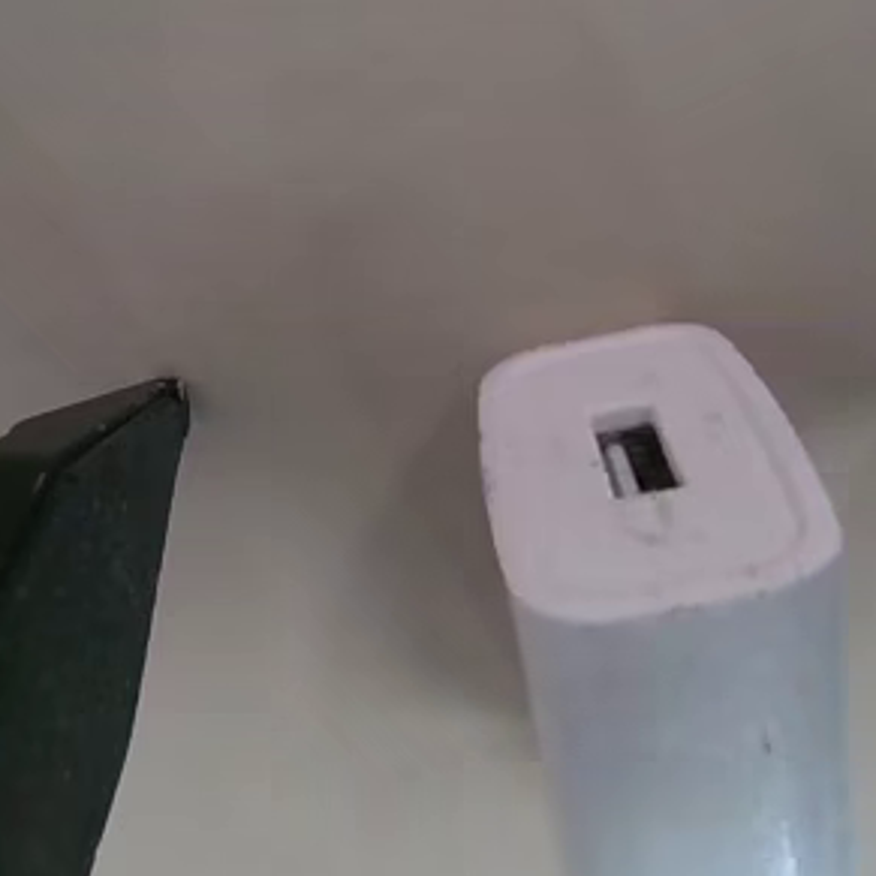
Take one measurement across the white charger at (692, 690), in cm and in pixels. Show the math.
Real span ~ 2.2 cm
Edges: (537, 719), (844, 662)
Span in the image = sqrt((844 - 537)**2 + (719 - 662)**2) = 312 px
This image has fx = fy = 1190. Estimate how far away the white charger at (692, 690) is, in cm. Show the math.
Distance = focal length * real span / span in the image = 1190 * 2.2 / 312 = 8.4 cm
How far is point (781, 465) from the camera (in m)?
0.086
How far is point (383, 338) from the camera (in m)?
0.100
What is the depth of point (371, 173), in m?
0.093
